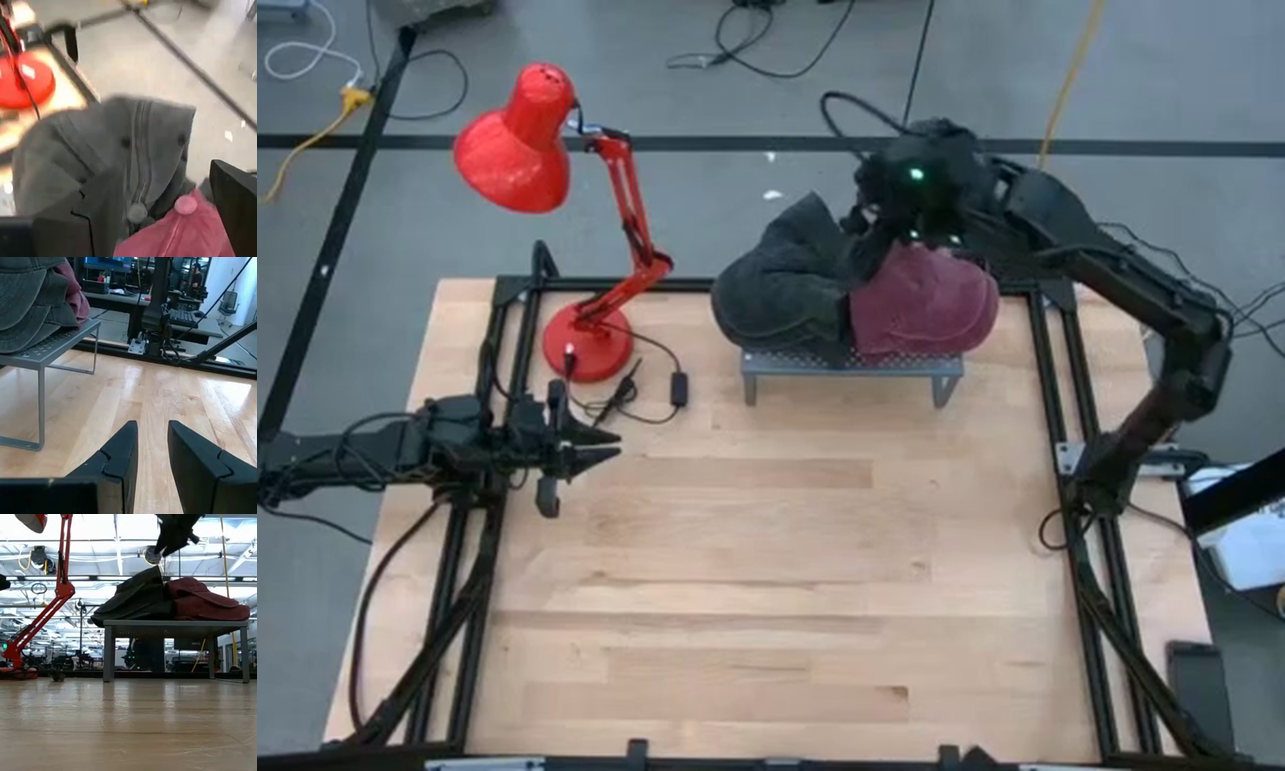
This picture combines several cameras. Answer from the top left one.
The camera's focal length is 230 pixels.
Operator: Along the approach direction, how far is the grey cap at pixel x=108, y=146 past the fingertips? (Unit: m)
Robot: ~0.091 meters.
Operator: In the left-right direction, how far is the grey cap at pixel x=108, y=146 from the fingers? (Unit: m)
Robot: 0.043 meters to the left.
